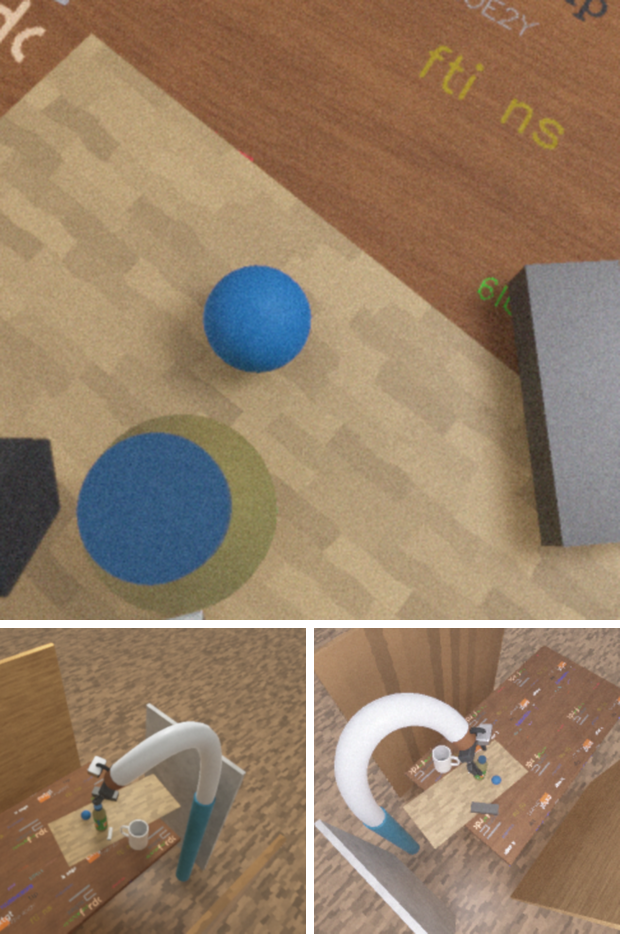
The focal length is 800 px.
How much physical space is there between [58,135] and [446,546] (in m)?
0.23

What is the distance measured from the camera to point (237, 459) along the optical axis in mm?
194

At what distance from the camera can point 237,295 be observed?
0.923 ft

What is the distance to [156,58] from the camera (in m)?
0.35

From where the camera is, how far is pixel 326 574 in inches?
11.59

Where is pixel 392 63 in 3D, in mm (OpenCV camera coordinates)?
(36, -107, 352)

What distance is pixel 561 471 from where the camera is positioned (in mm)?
284

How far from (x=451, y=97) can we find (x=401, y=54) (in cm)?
2.9

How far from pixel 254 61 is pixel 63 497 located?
195mm

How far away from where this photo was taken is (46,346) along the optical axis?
12.31 inches

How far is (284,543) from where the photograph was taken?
0.30 m

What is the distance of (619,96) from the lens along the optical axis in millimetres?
353

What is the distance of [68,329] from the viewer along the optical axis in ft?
1.03

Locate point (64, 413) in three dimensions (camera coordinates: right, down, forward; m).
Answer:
(-0.092, 0.039, 0.306)

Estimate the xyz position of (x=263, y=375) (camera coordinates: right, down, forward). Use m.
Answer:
(-0.018, 0.026, 0.313)
